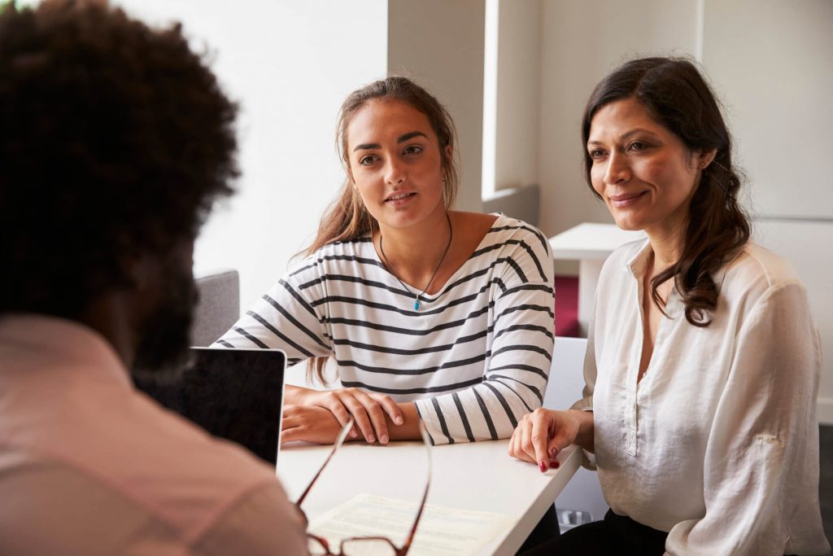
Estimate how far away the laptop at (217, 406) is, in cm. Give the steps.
Edges: (134, 384), (284, 384)
Physical size ≈ 18.1 cm
Apparent size = 284 - 134 = 150 px
Focal length ≈ 880 px
Distance from the camera = focal length · physical size / apparent size = 880 · 18.1 / 150 = 106.2 cm
